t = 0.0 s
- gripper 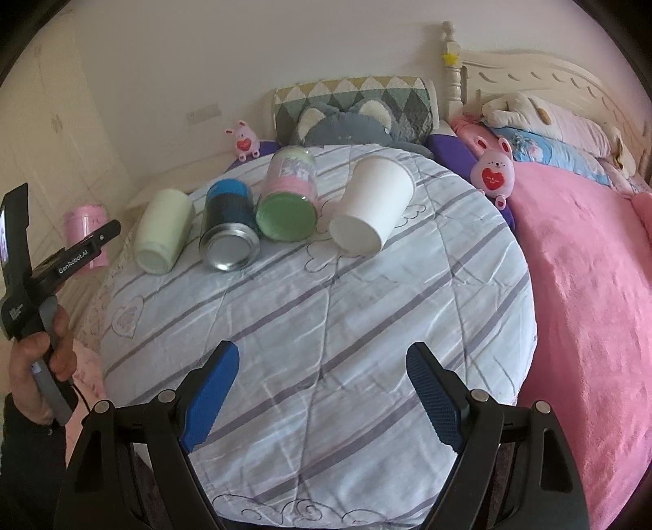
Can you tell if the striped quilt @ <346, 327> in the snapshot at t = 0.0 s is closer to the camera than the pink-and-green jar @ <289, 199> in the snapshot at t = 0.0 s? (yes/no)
Yes

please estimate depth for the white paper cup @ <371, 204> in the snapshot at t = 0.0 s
21.2 centimetres

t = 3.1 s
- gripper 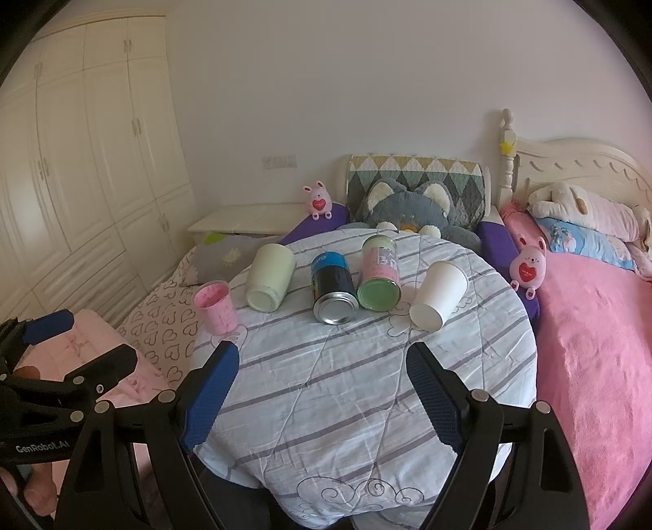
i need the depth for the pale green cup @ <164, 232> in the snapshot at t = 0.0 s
26.6 centimetres

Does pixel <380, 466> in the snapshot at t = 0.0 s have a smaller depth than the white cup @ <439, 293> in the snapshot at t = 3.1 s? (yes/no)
Yes

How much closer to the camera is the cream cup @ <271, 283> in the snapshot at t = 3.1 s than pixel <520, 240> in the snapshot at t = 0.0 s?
7.0 centimetres

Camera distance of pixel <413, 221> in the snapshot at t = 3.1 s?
96.3 centimetres

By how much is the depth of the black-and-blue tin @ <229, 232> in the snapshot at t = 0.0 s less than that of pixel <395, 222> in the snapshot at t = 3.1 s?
76.5 centimetres

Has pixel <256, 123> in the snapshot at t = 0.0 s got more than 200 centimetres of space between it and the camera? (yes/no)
No

